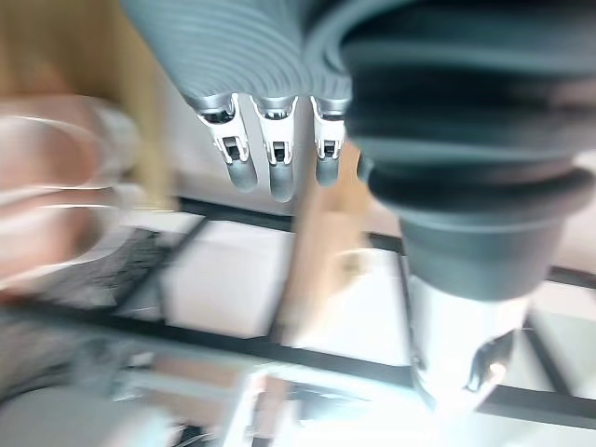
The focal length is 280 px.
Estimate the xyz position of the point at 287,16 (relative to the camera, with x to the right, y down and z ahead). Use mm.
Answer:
(-4, -39, 51)

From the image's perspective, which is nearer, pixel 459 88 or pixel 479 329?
pixel 459 88

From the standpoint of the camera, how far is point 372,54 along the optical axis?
5.0 centimetres

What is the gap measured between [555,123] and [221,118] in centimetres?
10.9

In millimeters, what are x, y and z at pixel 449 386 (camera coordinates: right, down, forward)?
(52, 56, 103)

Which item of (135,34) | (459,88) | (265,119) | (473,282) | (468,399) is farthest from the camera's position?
(135,34)

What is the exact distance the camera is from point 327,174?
17.6 centimetres

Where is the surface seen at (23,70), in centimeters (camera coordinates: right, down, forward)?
(-29.6, -16.9, 28.9)

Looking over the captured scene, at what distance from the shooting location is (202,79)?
2.89 inches

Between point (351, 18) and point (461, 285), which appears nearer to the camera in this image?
point (351, 18)

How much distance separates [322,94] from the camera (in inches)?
2.82

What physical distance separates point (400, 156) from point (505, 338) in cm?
5.9

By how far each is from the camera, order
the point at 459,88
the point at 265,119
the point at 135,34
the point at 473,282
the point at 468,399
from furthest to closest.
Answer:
the point at 135,34, the point at 265,119, the point at 468,399, the point at 473,282, the point at 459,88

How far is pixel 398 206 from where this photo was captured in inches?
2.45

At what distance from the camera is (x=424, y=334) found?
0.087m

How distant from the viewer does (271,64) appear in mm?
64

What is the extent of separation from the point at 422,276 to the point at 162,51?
8.3cm

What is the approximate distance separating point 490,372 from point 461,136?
0.253ft

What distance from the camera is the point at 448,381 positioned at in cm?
10.1

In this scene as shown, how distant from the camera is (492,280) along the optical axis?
0.061 m

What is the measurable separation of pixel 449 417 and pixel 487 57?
13.6 cm

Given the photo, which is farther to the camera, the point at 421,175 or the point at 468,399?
the point at 468,399
